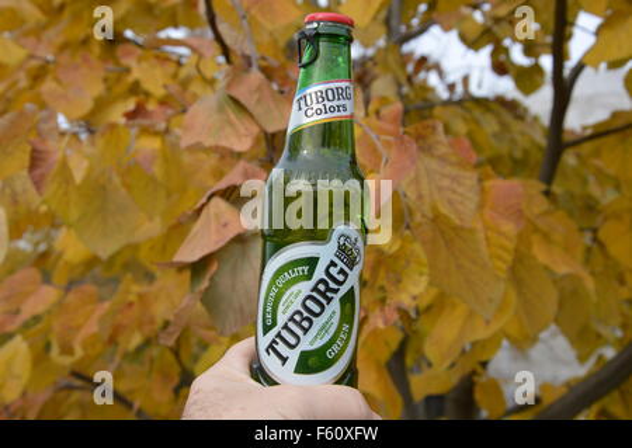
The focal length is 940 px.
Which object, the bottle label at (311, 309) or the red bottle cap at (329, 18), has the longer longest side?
the bottle label
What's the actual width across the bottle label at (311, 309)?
5.7cm
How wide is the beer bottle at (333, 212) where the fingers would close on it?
5.7cm
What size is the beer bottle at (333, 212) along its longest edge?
21.5cm
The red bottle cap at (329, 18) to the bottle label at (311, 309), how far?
17.2cm
